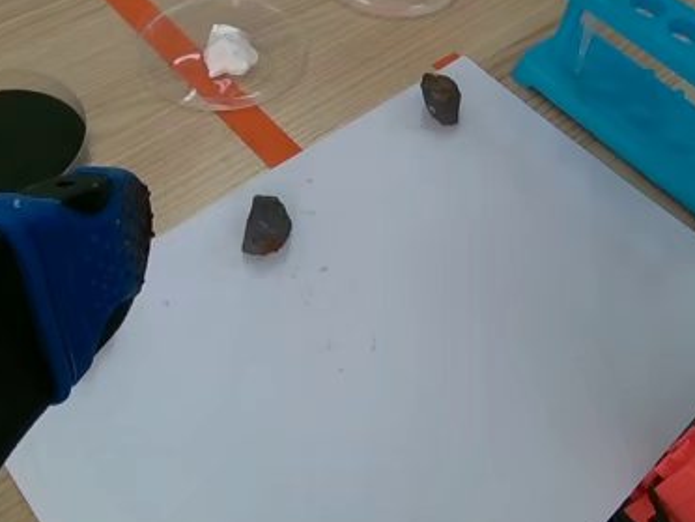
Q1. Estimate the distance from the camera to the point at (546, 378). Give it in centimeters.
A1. 30.7 cm

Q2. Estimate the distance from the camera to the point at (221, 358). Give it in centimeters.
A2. 30.3 cm

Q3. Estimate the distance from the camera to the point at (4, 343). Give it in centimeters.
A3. 8.7 cm

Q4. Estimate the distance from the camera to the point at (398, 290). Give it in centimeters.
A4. 32.5 cm

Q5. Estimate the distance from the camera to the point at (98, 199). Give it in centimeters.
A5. 10.4 cm

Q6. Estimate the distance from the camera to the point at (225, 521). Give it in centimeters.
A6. 27.0 cm

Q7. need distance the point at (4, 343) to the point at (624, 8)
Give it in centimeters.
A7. 32.3 cm

